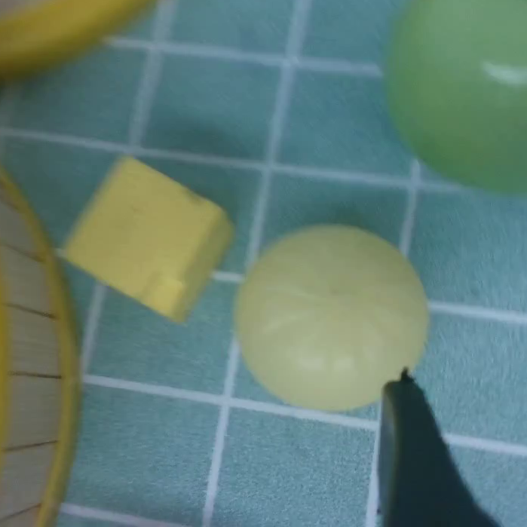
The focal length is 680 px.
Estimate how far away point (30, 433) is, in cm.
18.6
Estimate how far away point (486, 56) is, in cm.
15.8
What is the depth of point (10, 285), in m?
0.185
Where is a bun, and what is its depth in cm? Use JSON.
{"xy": [331, 316], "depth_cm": 17.8}
